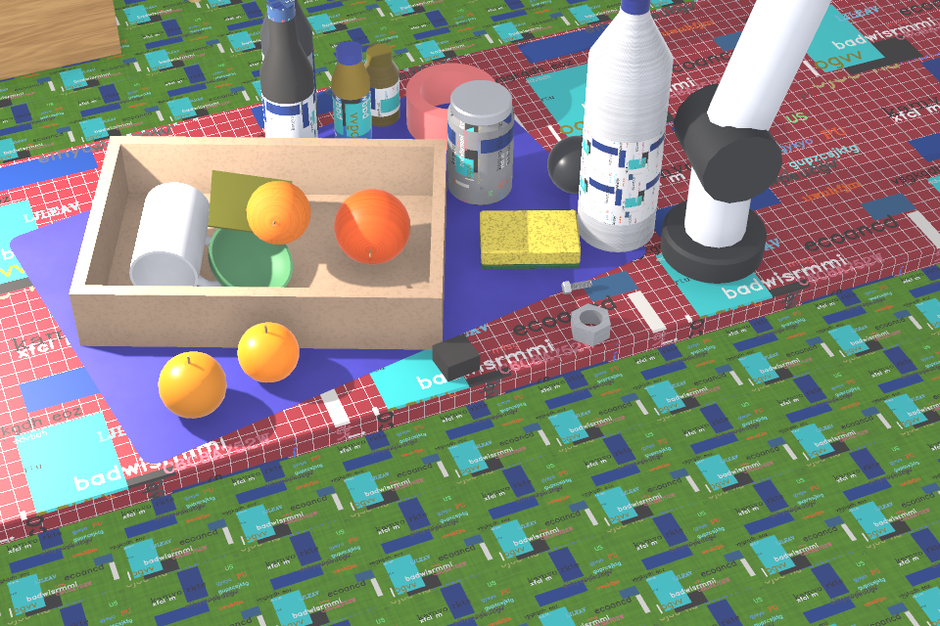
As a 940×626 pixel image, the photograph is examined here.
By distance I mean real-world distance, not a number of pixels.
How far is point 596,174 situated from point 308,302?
1.132 feet

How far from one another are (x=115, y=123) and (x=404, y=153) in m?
1.296

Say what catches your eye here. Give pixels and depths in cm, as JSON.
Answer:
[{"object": "bolt", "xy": [575, 286], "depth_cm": 181.2}, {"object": "block", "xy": [455, 357], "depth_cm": 171.4}]

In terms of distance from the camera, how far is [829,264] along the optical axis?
1853 mm

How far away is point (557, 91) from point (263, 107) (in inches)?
15.48

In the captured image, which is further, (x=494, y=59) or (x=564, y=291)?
(x=494, y=59)

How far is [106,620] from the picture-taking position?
2.254 metres

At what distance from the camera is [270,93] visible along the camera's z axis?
1861 mm

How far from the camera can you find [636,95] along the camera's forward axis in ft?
5.621

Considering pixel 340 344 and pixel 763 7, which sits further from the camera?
pixel 340 344

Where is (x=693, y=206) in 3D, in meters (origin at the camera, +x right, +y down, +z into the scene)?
(0.241, -0.115, 1.802)

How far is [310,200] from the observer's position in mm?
1920

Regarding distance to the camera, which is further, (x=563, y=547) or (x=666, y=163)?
(x=563, y=547)

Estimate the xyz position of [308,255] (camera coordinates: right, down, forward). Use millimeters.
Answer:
(-179, -64, 1851)

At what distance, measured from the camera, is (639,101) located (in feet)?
5.641

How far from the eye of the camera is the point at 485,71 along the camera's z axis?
202.5cm

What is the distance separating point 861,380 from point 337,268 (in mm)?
1073

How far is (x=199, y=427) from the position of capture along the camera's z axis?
1671mm
